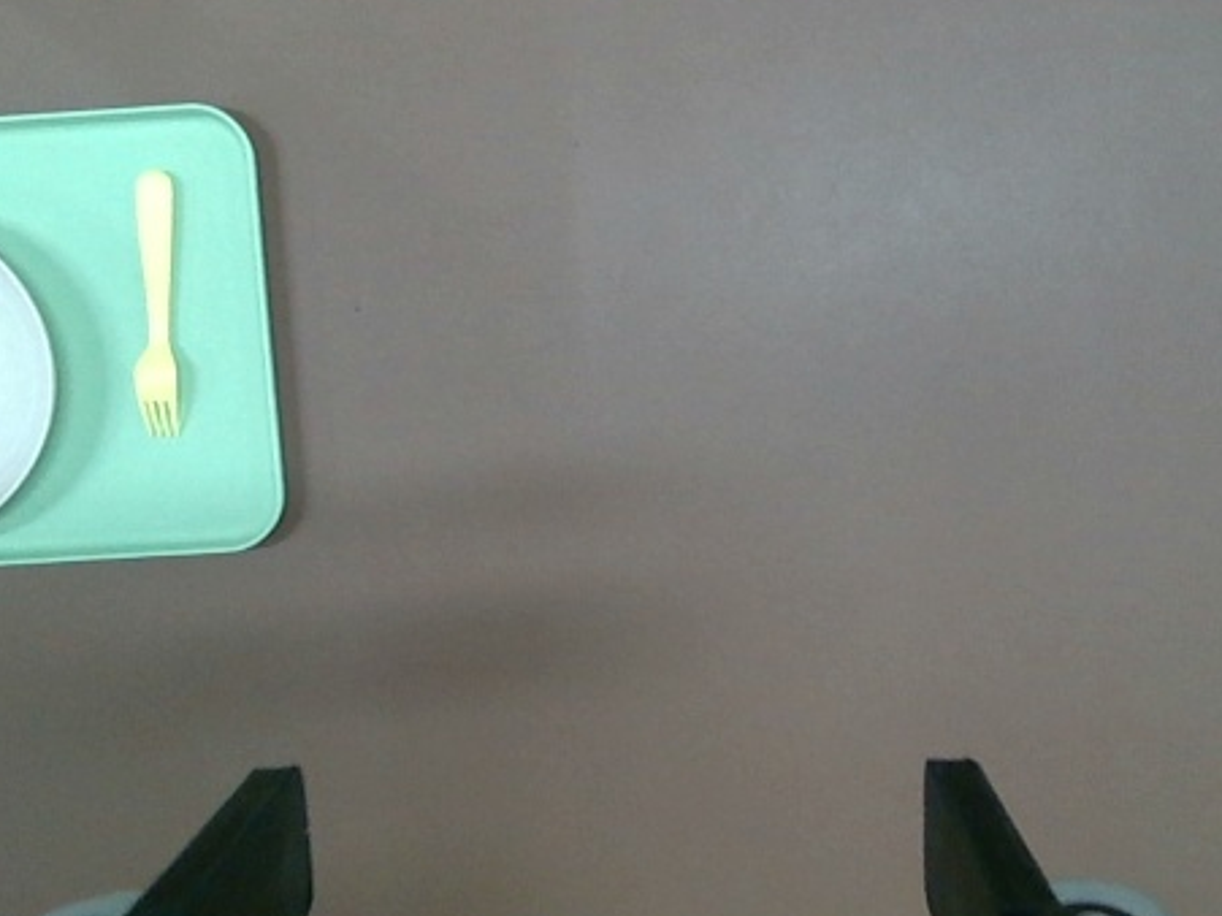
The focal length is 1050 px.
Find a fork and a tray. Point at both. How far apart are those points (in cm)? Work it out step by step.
Fork: at (153, 378), depth ≈ 62.2 cm
Tray: at (39, 188), depth ≈ 61.7 cm
Offset in the image plane ≈ 13.1 cm
Depth offset = 62.2 - 61.7 = 0.5 cm
Total distance = sqrt(offset in the image plane^2 + depth offset^2) = sqrt(13.1^2 + 0.5^2) = 13.1 cm
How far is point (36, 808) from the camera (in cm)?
64.6
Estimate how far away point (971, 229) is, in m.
0.619
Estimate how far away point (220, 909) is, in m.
0.121
